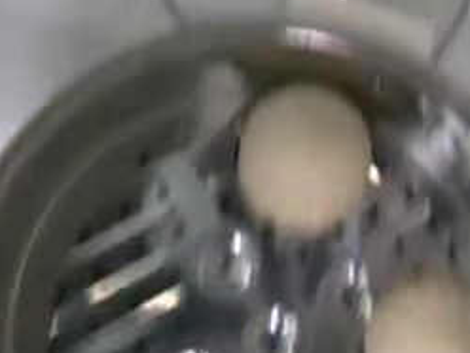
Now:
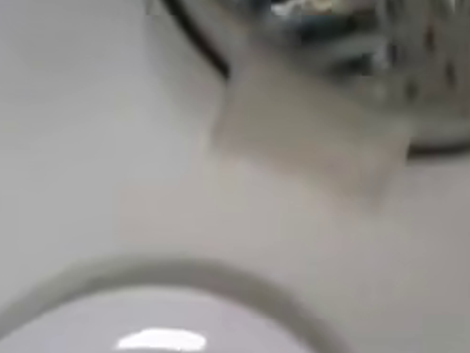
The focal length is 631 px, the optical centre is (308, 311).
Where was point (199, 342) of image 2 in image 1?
out of view
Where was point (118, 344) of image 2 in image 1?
out of view
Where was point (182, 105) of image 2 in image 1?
out of view
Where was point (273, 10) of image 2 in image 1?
out of view
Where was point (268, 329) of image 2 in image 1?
out of view
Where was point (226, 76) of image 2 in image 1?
out of view
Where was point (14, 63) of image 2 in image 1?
out of view
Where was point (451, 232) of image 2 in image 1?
out of view
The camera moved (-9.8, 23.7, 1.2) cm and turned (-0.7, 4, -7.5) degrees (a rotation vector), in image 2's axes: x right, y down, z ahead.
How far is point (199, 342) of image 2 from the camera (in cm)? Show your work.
Same point in image 1: out of view, so can't triangulate
Depth by eye ≈ 43.9 cm
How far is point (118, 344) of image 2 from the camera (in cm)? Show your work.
Same point in image 1: out of view, so can't triangulate
Depth by eye ≈ 42.9 cm
